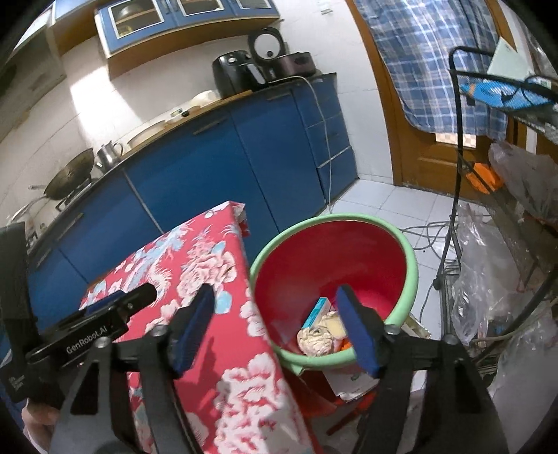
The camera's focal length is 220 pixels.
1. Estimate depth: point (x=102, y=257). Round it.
roughly 59 cm
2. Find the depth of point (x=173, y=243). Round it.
roughly 46 cm
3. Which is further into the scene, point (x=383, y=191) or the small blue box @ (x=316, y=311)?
point (x=383, y=191)
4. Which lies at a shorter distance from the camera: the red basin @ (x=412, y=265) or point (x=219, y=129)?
the red basin @ (x=412, y=265)
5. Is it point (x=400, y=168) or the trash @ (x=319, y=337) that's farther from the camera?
point (x=400, y=168)
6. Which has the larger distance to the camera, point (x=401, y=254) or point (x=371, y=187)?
point (x=371, y=187)
